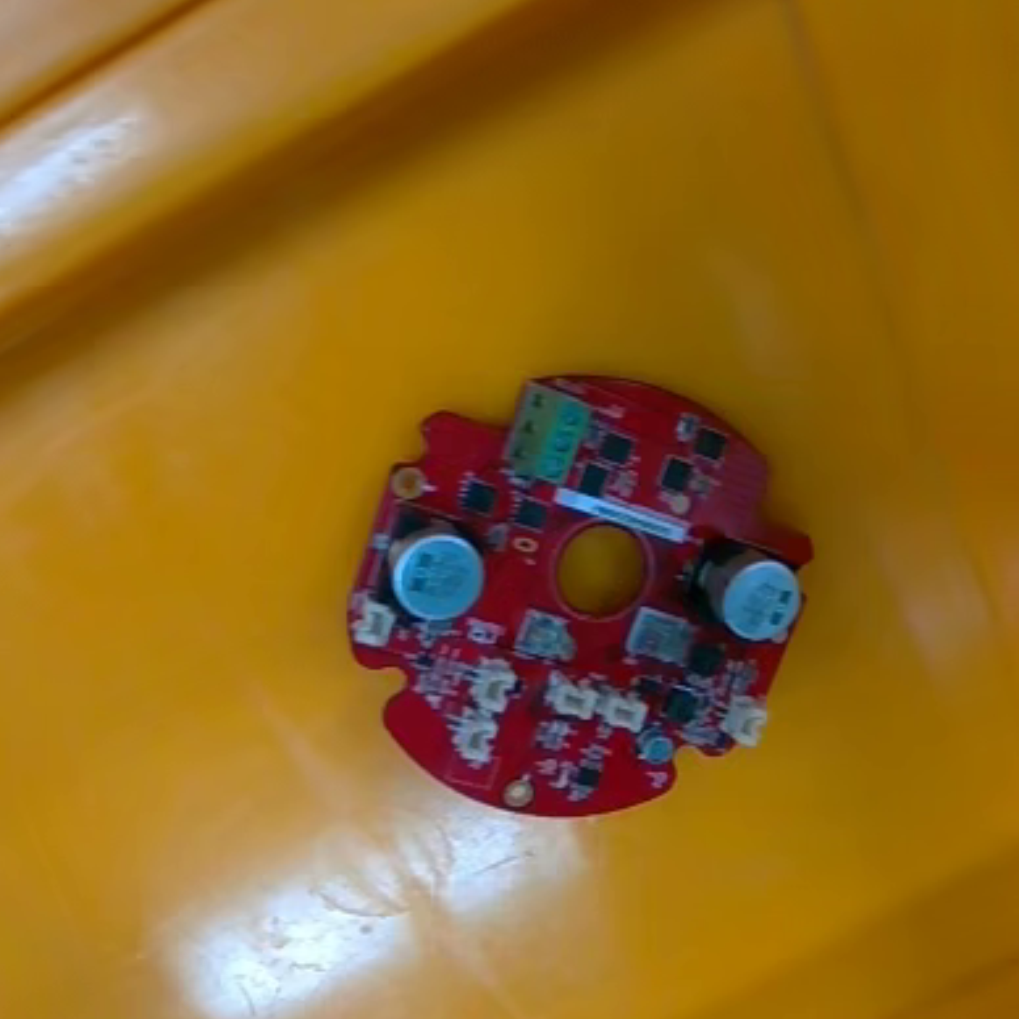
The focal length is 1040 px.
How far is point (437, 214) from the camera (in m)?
0.180
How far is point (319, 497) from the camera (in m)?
0.198
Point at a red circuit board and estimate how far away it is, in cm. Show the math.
Pixel: (523, 694)
Edges: (511, 808), (642, 384)
Apparent size = sqrt((642 - 511)**2 + (808 - 384)**2) = 444 px
Physical size ~ 9.0 cm
Distance from the camera = focal length * physical size / apparent size = 1040 * 9.0 / 444 = 21.1 cm
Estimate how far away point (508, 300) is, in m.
0.188
